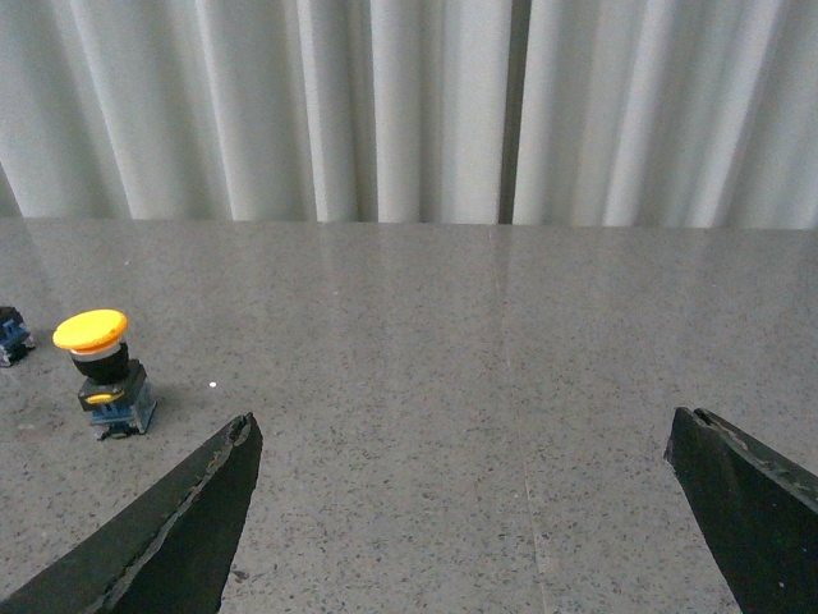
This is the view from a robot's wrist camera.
In the gripper's forward direction, the gap from the tips to the yellow cap near 92,331 measures 7 inches.
Taken left-right from the claw, the yellow cap near 92,331 is located 8 inches left.
